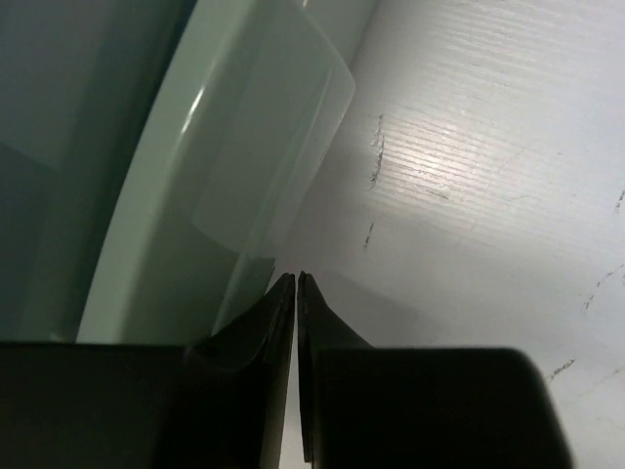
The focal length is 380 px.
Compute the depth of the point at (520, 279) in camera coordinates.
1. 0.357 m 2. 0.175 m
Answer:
2.
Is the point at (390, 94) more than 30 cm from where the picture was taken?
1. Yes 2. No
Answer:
2.
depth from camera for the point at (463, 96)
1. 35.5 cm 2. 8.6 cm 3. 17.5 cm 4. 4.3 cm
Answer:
3.
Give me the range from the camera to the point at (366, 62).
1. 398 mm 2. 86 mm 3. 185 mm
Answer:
3.
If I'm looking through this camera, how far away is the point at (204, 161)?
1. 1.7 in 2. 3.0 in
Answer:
2.
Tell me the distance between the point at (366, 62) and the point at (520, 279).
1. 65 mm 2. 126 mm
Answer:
2.
